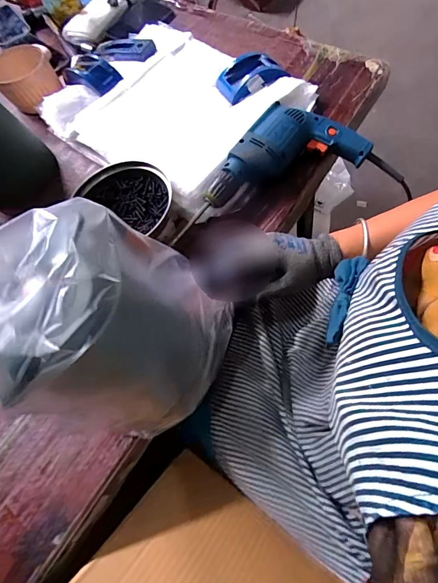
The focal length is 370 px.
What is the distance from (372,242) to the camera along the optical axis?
41.5cm

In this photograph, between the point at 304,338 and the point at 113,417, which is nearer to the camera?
the point at 113,417

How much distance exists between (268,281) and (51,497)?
330mm

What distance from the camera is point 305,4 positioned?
1.605 m

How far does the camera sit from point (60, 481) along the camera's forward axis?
1.602 feet

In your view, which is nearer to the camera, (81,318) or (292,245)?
(81,318)

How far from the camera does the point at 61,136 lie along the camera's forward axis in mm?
683

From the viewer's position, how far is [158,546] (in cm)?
50.1

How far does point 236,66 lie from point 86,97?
29.4 cm

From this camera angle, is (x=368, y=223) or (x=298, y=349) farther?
(x=298, y=349)

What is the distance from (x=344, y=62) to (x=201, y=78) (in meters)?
0.284

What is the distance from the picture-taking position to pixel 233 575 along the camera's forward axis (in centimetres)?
49.2

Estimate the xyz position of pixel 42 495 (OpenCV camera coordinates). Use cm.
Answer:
(-18.3, 20.9, 48.9)

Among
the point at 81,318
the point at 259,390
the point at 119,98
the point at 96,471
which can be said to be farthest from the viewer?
the point at 119,98

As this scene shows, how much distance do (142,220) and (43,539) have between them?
366 millimetres

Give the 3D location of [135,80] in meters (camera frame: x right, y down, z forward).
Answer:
(-0.156, -0.407, 0.665)

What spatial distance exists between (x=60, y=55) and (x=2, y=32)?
228mm

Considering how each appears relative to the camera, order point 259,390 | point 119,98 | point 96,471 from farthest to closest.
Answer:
point 119,98, point 259,390, point 96,471

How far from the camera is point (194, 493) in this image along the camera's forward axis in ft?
1.787

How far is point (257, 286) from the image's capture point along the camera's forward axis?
43.4 centimetres

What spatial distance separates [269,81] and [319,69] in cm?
12.6

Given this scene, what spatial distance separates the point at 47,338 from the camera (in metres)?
0.243

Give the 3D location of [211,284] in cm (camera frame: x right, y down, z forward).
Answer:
(-0.5, -1.4, 44.0)
